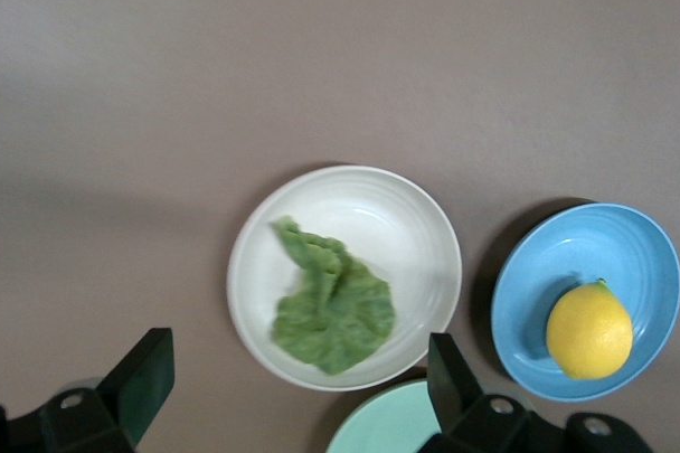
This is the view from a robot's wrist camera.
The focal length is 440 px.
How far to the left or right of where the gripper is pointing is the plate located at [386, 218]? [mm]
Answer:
Right by 59 mm.
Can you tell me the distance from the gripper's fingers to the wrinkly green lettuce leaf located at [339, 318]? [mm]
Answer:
Approximately 212 mm.
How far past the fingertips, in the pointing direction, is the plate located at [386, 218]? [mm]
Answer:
Approximately 212 mm.
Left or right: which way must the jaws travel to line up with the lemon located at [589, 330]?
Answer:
Right.
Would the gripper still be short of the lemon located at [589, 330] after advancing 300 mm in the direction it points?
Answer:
No.
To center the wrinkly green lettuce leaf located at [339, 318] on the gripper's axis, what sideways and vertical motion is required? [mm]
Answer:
Right by 19 mm; down by 66 mm.
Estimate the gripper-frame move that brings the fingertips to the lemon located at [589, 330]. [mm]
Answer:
Right by 235 mm; down by 77 mm; forward by 201 mm.
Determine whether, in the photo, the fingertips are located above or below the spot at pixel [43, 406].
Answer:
Above.
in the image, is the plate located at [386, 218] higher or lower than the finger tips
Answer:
Higher.
